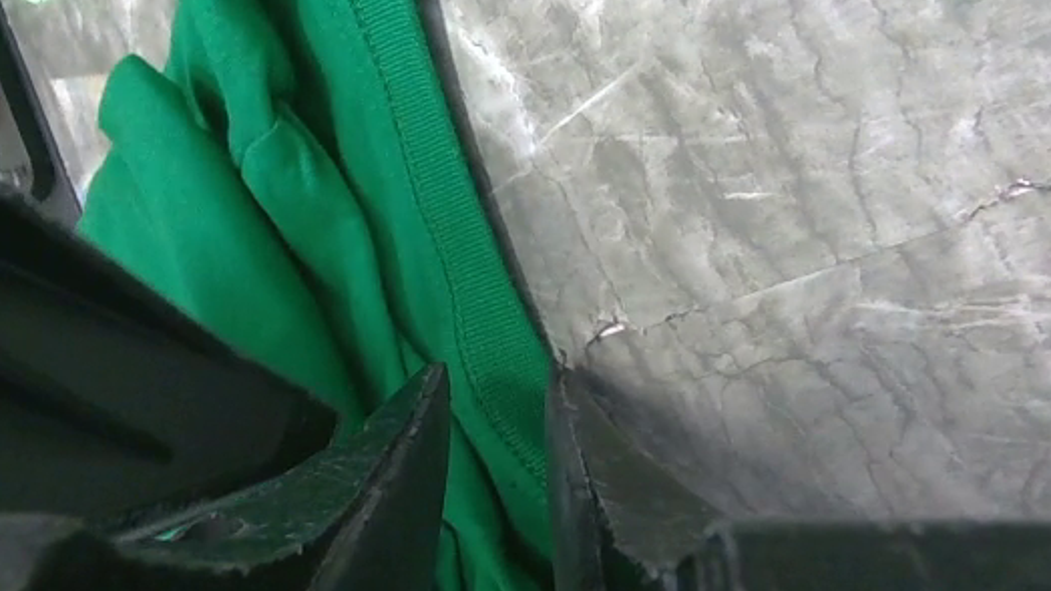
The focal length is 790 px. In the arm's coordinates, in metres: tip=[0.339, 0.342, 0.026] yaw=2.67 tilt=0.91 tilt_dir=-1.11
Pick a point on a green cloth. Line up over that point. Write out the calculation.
Green cloth: at (282, 183)
Going straight down, the gripper lands at: (515, 374)
Offset right in the image ≈ -0.061 m
Offset up in the image ≈ 0.028 m
Image right, in the arm's axes = (cos(yaw), sin(yaw)) = (cos(2.67), sin(2.67)) = (-0.891, 0.454)
Image up, in the arm's axes = (-sin(yaw), cos(yaw)) = (-0.454, -0.891)
Move = offset right × image right + offset up × image up = -0.061 × (-0.891, 0.454) + 0.028 × (-0.454, -0.891) = (0.042, -0.053) m
Target = tip + move = (0.339, 0.342) + (0.042, -0.053) = (0.381, 0.289) m
Distance to move = √(0.042² + (-0.053)²) = 0.068 m
Lined up before the move (within 0.02 m)? 0.068 ≥ 0.02, so no
